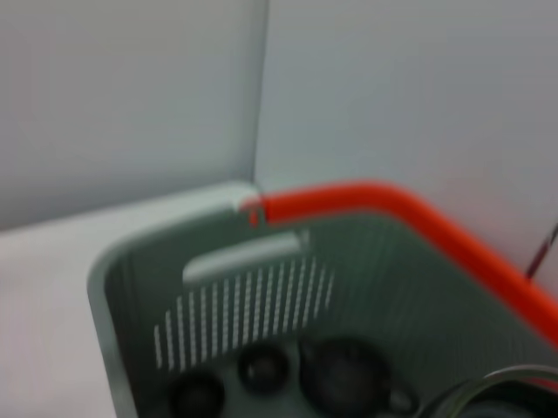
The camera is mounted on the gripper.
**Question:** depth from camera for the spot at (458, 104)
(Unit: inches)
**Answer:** Approximately 16.7 inches.

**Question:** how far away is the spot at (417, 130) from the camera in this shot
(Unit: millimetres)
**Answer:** Approximately 471 millimetres.

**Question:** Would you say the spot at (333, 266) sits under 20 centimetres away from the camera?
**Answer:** No.

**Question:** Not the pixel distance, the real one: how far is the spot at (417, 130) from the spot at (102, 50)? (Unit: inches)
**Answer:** Approximately 13.2 inches.

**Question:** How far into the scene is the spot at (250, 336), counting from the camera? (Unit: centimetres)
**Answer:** Approximately 46.7 centimetres.

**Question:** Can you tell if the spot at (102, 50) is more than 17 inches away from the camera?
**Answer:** Yes.

